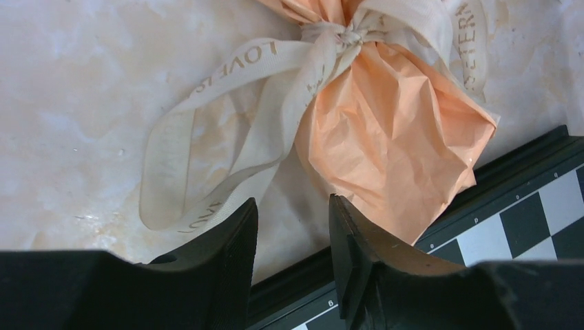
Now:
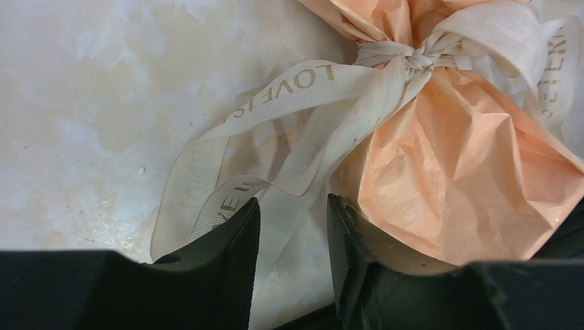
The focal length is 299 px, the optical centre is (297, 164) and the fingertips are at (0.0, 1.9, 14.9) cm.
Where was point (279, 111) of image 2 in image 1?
[234, 84]
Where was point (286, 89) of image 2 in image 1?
[238, 65]
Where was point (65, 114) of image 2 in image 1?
[47, 107]
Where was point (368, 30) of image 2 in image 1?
[305, 13]
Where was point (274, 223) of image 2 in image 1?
[246, 193]
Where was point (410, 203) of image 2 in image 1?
[356, 160]
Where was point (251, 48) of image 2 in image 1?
[210, 38]
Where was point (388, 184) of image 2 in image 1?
[335, 146]
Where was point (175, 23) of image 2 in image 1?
[140, 19]
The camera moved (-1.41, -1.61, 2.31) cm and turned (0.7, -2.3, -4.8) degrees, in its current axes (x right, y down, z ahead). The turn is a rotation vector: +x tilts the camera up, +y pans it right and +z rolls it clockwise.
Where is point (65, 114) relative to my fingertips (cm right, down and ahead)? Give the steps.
Match in image 1: (47, 107)
Lens distortion: small
Without the rotation = (47, 107) rotated by (-0.7, 2.3, 4.8) degrees = (73, 93)
Parallax in y = 93 − 114 = -21 px
Pixels from centre = 93 − 164 = -71 px
Depth = (focal length × move down − pixels from centre × move ahead) ÷ parallax = (299 × (-1.61) − (-71) × 2.31) ÷ (-21) = (-481.39 − (-164.01)) ÷ (-21) = -317.38 ÷ (-21) = 15.1 cm
Right of the camera ≈ -11.9 cm
Down from the camera ≈ -2.6 cm
Offset = (right, down, depth) − fingertips = (-11.9, -2.6, 15.1) − (0.0, 1.9, 14.9) = (-11.9, -4.5, 0.2) cm
Would closing now pinch that exact spot? no
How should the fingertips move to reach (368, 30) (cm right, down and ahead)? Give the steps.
Match in image 1: (305, 13)
Lens distortion: small
Without the rotation = (305, 13) rotated by (-0.7, 2.3, 4.8) degrees = (329, 19)
Parallax in x = 329 − 368 = -39 px
Pixels from centre = 329 − 297 = 32 px
Depth = (focal length × move right − pixels from centre × move ahead) ÷ parallax = (299 × (-1.41) − 32 × 2.31) ÷ (-39) = (-421.59 − 73.92) ÷ (-39) = -495.51 ÷ (-39) = 12.7 cm
Right of the camera = (x − centre x) × depth ÷ focal length = (368 − 297) × 12.7 ÷ 299 = 3.0 cm
Down from the camera = (y − centre y) × depth ÷ focal length = (30 − 164) × 12.7 ÷ 299 = -5.7 cm
Offset = (right, down, depth) − fingertips = (3.0, -5.7, 12.7) − (0.0, 1.9, 14.9) = (3.0, -7.6, -2.2) cm
Would closing now pinch that exact spot? no
